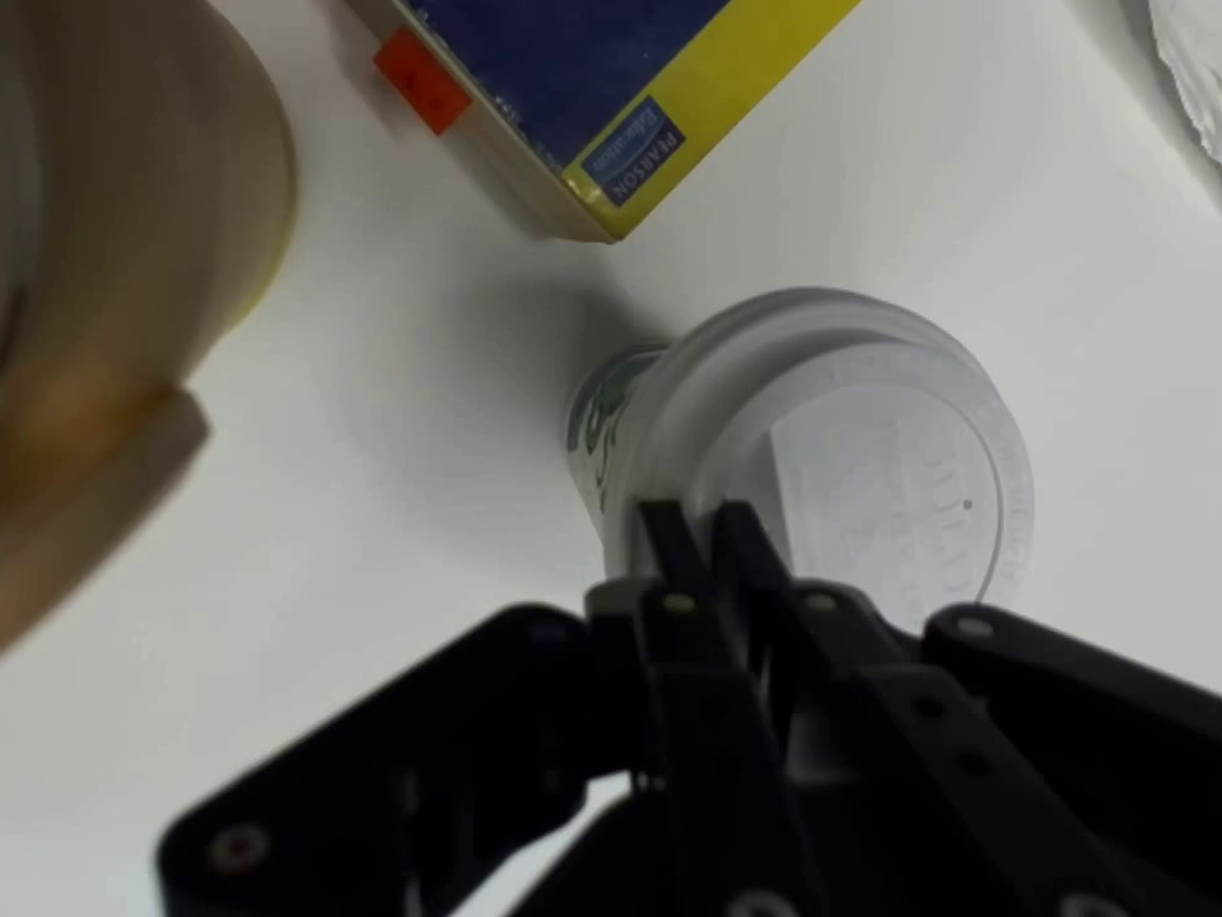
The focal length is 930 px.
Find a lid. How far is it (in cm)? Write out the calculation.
Pixel: (822, 412)
Edge pixels: (634, 416), (1030, 490)
Size in pixels = sqrt((1030 - 634)**2 + (490 - 416)**2) = 403 px
Real size ~ 7.6 cm
Depth = focal length * real size / size in pixels = 930 * 7.6 / 403 = 17.5 cm
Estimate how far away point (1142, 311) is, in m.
0.333
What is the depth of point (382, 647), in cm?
31.9
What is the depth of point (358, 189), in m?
0.273
